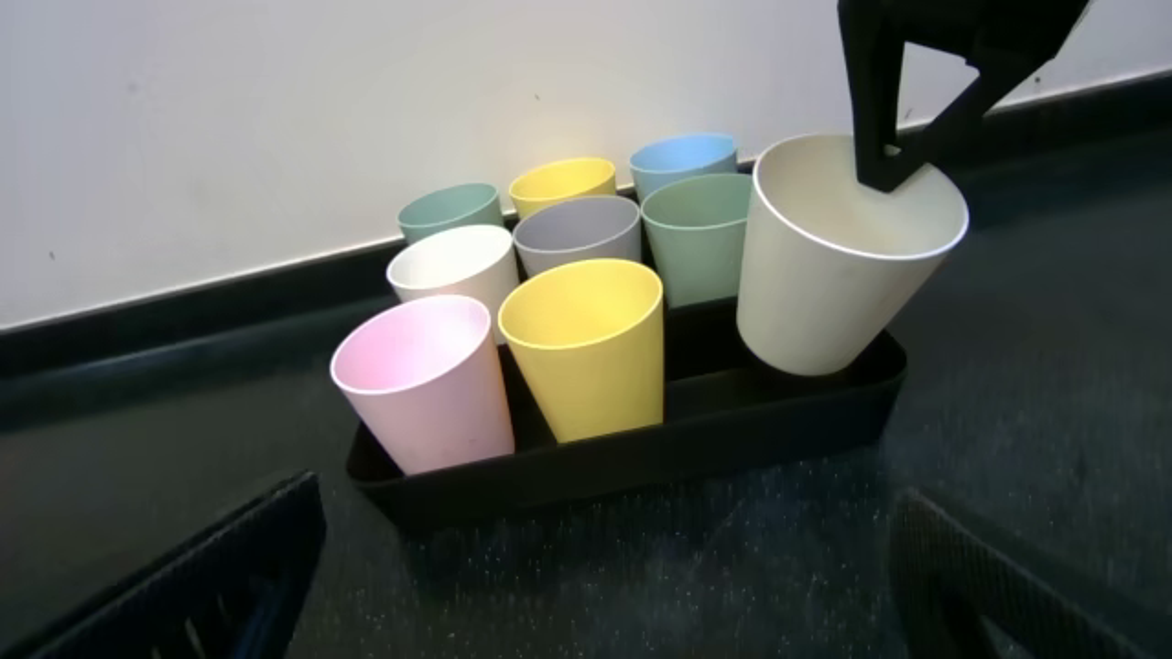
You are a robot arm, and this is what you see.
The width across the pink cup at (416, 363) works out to 65 mm.
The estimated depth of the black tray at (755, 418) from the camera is 258 mm.
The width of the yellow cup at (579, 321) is 63 mm.
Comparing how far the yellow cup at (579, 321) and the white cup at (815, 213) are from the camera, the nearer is the white cup.
